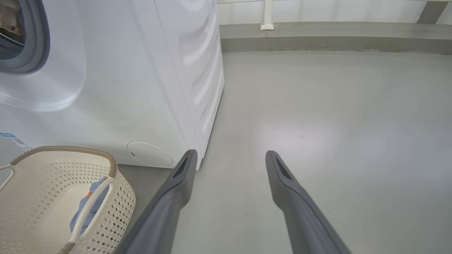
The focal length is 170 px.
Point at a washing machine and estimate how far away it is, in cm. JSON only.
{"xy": [134, 88], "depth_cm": 25.2}
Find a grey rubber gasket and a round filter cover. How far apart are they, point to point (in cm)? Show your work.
Grey rubber gasket: pixel (36, 53), depth ≈ 24.8 cm
Round filter cover: pixel (150, 154), depth ≈ 39.1 cm
Gap in the image plane ≈ 21.5 cm
Depth gap = 39.1 − 24.8 = 14.3 cm
Straight-line distance = √(gap in the image plane² + depth gap²) = √(21.5² + 14.3²) = 25.8 cm
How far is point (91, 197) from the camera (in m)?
0.256
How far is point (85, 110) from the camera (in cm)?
30.6
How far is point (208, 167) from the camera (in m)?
0.452
